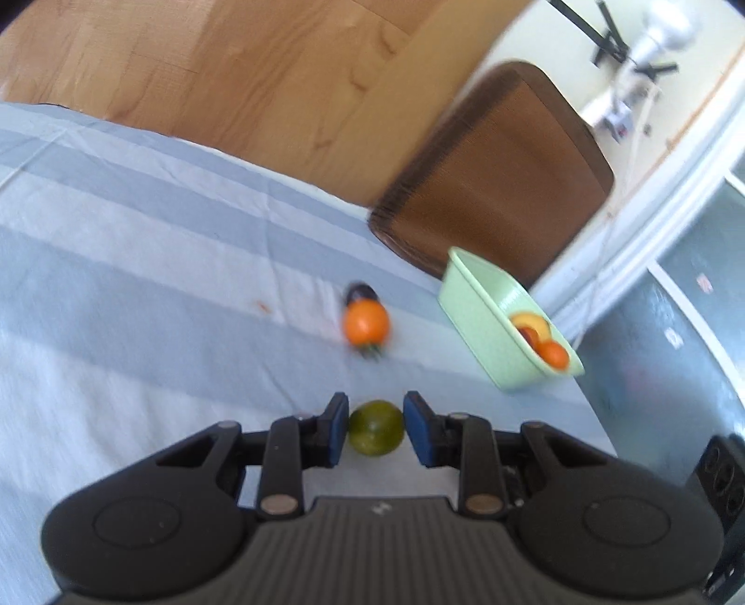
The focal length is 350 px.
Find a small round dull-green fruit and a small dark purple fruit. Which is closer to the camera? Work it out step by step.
Small round dull-green fruit: pixel (376, 428), depth ≈ 14.3 cm
Small dark purple fruit: pixel (361, 292), depth ≈ 24.6 cm
Comparison: 14.3 < 24.6
Closer: small round dull-green fruit
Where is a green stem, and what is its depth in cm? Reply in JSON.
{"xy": [372, 351], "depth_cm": 23.4}
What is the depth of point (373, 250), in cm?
37.6
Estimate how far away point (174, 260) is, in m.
0.179
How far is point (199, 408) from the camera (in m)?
0.133
